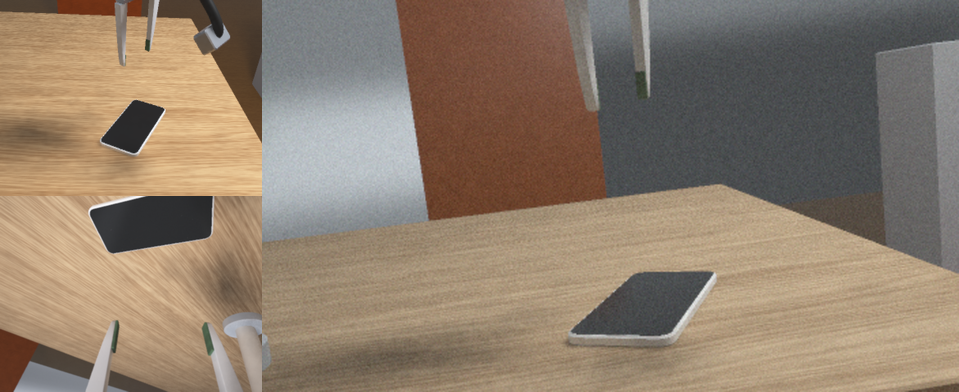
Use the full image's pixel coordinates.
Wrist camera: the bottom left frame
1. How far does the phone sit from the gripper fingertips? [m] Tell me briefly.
Approximately 0.153 m.
